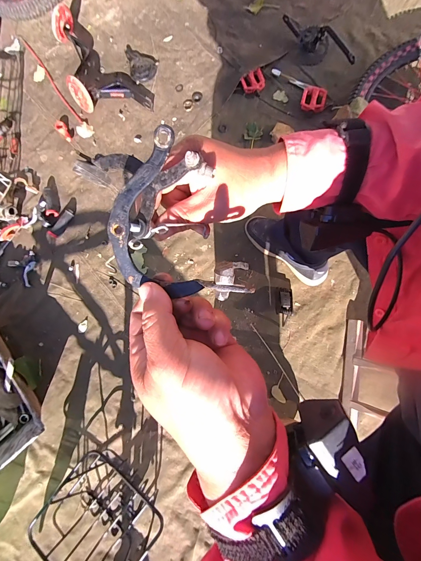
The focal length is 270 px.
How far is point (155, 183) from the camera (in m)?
0.191
